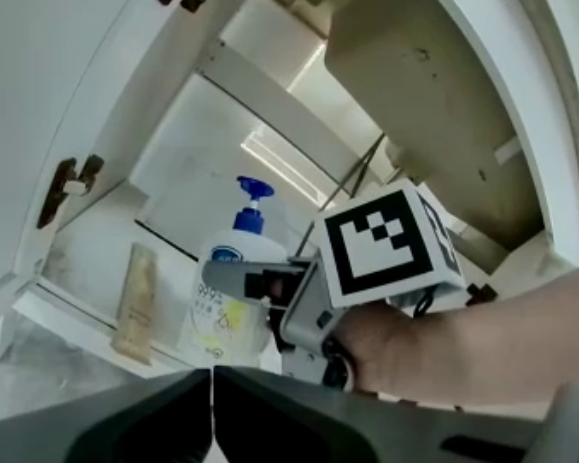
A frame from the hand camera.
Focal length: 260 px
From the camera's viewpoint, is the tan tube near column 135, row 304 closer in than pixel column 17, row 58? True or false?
false

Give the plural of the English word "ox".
Oxen

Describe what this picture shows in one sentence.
A hand working a gripper with a black-and-white marker cube reaches toward a white pump bottle with a blue top inside a white cabinet, with a tan tube nearby.

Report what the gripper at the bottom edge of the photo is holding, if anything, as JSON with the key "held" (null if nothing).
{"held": null}

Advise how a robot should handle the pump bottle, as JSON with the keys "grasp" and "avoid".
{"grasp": "hold the body of the bottle firmly from the sides and keep it upright", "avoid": "pressing down on the pump head"}

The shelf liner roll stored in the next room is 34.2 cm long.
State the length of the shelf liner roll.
34.2 cm

